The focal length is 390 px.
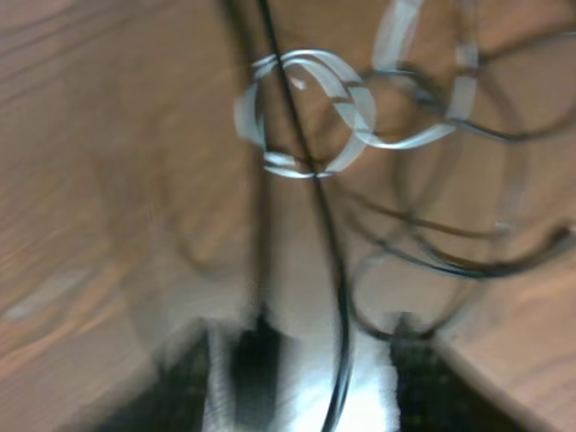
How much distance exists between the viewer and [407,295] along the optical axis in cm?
32.8

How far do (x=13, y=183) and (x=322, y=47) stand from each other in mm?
282

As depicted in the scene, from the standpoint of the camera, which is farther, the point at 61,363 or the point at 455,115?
the point at 61,363

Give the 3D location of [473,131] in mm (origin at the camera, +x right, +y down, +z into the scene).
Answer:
(155, -70, 318)

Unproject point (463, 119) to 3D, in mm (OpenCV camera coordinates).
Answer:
(146, -80, 318)

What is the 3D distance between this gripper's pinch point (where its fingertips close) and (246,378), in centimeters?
26.4

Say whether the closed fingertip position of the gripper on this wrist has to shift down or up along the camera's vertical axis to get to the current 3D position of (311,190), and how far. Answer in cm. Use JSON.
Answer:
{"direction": "up", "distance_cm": 5.6}

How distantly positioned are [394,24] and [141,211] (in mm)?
261

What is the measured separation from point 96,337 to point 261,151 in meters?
0.21

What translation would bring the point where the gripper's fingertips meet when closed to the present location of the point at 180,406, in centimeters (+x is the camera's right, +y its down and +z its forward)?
(-2.2, 0.1, -2.2)

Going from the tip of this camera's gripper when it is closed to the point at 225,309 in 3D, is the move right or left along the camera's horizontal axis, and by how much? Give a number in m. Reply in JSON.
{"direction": "left", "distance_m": 0.055}

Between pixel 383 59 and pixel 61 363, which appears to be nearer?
pixel 383 59

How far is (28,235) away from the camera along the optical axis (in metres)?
0.33

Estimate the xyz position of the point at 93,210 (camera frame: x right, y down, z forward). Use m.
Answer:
(-0.164, -0.005, 0.331)

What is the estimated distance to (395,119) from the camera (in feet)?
1.05

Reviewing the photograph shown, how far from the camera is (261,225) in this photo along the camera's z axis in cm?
32.7

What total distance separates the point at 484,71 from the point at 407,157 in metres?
0.10

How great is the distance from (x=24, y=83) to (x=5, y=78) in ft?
0.05

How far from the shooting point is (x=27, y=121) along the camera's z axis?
328 millimetres

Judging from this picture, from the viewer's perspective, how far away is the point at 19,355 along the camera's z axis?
0.34 metres

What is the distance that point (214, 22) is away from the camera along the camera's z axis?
318mm

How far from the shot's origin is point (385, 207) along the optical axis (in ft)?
1.06

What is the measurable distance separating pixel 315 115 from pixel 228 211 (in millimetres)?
107

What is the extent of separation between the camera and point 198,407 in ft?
0.29
